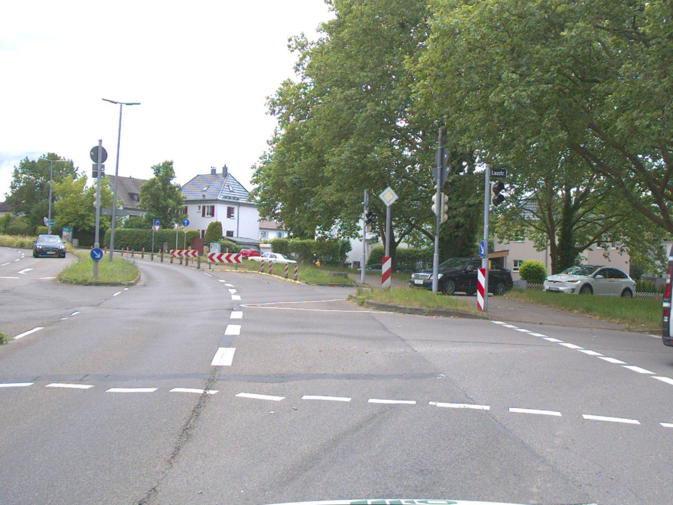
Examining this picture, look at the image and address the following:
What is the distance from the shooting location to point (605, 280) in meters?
29.5

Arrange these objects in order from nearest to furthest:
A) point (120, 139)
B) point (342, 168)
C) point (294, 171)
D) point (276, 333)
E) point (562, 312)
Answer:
point (276, 333), point (562, 312), point (342, 168), point (120, 139), point (294, 171)

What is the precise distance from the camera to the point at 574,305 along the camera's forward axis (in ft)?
62.6

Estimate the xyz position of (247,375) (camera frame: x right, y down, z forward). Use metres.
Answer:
(-1.06, 1.40, 8.23)

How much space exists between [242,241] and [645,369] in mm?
69150

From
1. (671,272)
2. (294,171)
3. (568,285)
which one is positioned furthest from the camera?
(294,171)

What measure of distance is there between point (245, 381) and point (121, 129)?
30.8m

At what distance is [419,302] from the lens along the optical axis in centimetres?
1638

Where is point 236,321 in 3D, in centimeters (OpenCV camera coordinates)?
(-205, 135, 1404)

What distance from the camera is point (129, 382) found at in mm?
7621

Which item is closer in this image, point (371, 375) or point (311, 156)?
point (371, 375)

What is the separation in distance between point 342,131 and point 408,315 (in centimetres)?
2392

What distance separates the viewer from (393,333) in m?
12.1

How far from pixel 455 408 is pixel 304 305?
1142cm

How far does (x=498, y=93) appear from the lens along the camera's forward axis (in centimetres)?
1771

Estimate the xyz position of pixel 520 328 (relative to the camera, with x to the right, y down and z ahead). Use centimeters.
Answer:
(387, 151, 1415)

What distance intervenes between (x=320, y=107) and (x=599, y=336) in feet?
97.3

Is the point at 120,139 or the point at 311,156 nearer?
the point at 120,139

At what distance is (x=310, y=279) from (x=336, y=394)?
2145 centimetres

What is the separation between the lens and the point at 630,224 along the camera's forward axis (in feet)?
147

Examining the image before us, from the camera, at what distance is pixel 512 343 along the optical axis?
11390 millimetres

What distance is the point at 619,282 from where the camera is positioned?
3001 cm

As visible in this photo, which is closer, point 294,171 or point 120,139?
point 120,139
